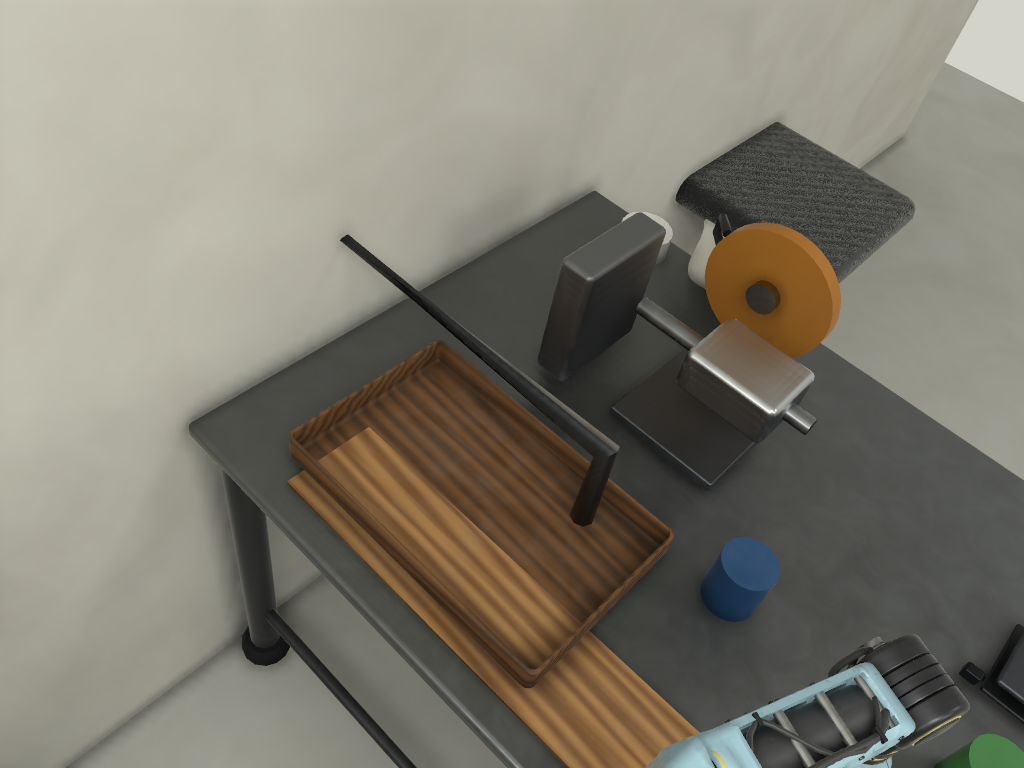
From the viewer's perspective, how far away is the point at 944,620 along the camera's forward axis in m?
1.251

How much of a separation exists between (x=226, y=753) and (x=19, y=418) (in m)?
0.940

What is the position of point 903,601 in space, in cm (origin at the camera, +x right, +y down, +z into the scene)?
(56.2, 31.2, 126.2)

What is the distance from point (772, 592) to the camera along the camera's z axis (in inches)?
48.80

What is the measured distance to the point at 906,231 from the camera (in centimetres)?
317.7

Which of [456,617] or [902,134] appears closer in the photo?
[456,617]

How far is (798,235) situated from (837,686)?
77.3 centimetres

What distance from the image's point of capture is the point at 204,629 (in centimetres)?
171.7

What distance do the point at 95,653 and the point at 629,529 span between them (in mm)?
930

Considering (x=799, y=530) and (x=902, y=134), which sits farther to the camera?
(x=902, y=134)

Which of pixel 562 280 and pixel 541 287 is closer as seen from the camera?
pixel 562 280

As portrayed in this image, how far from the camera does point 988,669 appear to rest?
1.210 m

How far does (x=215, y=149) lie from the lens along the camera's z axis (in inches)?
40.03

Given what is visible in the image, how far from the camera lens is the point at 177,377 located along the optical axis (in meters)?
1.209

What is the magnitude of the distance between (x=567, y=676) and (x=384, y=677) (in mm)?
842

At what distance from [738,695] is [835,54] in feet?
6.260

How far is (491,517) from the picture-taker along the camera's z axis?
4.084 feet

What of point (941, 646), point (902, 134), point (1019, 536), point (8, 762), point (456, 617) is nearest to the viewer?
point (456, 617)

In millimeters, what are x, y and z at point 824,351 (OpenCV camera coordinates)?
(563, -59, 1582)

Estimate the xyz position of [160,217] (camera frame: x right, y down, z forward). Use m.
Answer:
(-0.407, -0.193, 1.018)

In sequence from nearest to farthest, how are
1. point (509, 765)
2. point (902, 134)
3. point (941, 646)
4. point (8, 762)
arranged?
point (509, 765), point (941, 646), point (8, 762), point (902, 134)

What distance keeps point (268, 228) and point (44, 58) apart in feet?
1.258

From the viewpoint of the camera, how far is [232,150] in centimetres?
103.6
